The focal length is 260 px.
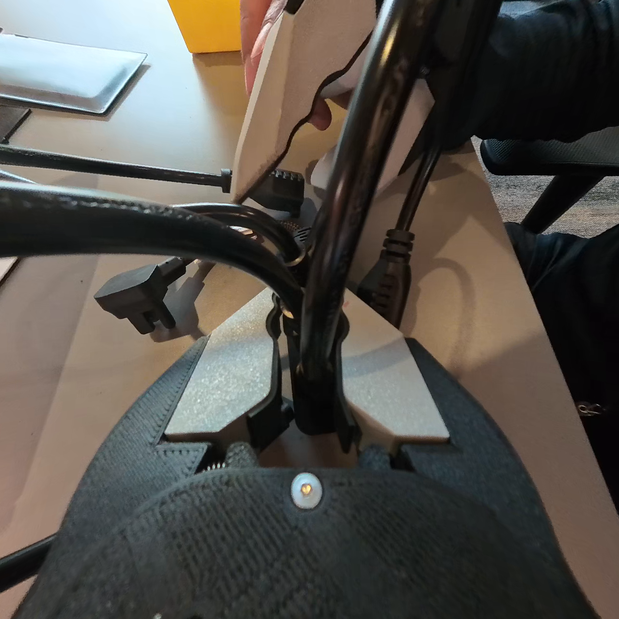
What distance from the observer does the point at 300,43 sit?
93 mm

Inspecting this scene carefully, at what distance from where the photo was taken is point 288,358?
17.9cm

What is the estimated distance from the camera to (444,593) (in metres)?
0.039

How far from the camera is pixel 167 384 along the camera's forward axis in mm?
76

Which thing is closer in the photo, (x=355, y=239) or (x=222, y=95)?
(x=355, y=239)

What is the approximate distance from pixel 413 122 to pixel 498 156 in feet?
0.837

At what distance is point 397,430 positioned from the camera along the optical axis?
64 millimetres

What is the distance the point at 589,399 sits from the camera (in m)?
0.264

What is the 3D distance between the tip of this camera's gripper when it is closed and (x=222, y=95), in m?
0.286

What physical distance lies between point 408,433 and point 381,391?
0.013m

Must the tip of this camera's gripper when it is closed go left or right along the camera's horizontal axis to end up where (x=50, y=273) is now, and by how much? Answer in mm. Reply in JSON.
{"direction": "left", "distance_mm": 207}

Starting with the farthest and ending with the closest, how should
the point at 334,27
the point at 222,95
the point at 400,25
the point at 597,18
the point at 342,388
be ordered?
1. the point at 222,95
2. the point at 597,18
3. the point at 334,27
4. the point at 342,388
5. the point at 400,25

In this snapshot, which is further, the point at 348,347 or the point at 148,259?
the point at 148,259

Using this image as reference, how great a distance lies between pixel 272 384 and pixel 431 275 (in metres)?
0.171

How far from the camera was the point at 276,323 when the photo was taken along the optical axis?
0.347 ft

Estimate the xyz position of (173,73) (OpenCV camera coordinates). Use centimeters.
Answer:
(-16.4, -28.4, 31.3)

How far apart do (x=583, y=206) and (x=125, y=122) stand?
5.546 feet

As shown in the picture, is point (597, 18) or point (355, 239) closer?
point (355, 239)

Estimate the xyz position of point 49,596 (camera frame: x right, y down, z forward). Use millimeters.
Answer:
(-41, 45, 41)

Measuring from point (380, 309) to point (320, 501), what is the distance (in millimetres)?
122

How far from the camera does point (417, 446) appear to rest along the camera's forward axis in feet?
0.201

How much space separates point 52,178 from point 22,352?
0.174 meters

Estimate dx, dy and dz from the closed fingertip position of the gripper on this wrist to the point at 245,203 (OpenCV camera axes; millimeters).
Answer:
(-56, -79, 78)

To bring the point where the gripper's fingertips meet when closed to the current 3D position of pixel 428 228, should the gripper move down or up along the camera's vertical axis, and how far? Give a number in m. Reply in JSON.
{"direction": "up", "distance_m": 0.054}

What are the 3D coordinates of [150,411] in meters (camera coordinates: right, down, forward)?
(-0.042, 0.027, 0.068)

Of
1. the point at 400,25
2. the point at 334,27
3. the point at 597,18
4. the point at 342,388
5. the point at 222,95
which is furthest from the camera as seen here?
the point at 222,95

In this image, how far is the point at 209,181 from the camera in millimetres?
214
